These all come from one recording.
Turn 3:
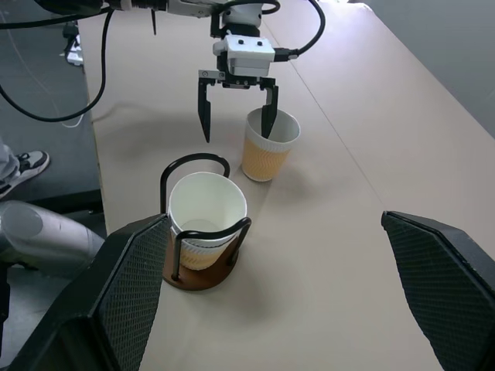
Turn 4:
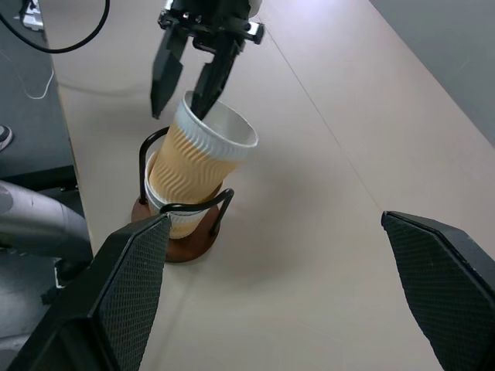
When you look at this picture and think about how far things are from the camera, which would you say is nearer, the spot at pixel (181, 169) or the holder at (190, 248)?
The spot at pixel (181, 169).
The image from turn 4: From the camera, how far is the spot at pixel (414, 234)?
About 8.5cm.
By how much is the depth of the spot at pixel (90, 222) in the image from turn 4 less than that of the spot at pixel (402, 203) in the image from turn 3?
14.5cm.
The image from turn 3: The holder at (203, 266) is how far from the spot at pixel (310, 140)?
About 28.7cm.
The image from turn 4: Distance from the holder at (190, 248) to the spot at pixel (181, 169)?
About 13.3cm.
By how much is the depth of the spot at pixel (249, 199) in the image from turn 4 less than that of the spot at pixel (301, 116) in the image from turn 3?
12.7cm.
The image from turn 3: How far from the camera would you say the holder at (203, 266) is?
About 32.9cm.
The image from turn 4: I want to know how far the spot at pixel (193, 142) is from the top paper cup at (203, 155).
About 1.2cm.
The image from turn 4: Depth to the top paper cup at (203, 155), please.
About 23.1cm.
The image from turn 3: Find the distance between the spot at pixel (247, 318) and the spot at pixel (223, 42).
About 30.4cm.
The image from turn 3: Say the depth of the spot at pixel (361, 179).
About 48.7cm.
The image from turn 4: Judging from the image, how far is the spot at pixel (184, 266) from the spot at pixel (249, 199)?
About 12.1cm.
